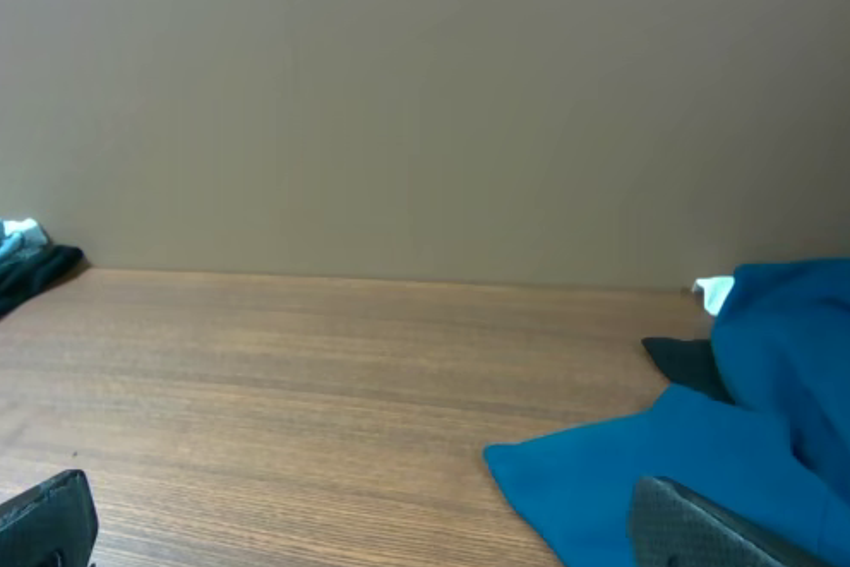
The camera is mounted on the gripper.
<question>The black garment at column 684, row 364 sideways from the fingers: how far? Use inches.</question>
<answer>right by 10.0</answer>
<question>Determine whether the blue cloth at column 808, row 458 is within 30 inches of the end-effector fingertips. Yes or no?</question>
<answer>yes</answer>
<question>Along the approach direction, how far must the gripper still advance to reach the black garment at column 684, row 364? Use inches. Digits only.</question>
<answer>12.7</answer>
